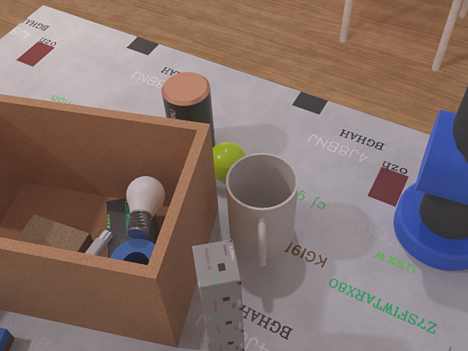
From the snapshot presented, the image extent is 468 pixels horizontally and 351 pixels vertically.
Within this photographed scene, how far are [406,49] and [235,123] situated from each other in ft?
5.05

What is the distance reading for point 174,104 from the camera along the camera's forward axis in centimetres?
71.5

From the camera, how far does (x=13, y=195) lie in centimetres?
76.5

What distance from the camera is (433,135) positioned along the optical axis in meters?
0.58

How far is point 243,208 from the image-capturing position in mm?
621

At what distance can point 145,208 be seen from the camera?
2.058 feet

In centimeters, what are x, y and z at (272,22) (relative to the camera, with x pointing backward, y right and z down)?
(-230.3, 16.3, -65.2)

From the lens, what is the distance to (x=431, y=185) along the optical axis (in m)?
0.59

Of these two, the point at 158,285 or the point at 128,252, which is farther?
the point at 128,252

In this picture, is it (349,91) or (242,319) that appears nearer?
(242,319)

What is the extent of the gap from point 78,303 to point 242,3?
79.93 inches

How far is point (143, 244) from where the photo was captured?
623 millimetres

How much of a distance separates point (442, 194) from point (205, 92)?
1.060 ft

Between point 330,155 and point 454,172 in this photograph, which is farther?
point 330,155

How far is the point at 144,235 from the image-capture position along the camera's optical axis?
0.62 metres

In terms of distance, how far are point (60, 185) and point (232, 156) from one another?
0.25 m

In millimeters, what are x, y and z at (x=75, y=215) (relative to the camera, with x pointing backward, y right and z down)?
(-748, -219, 55)
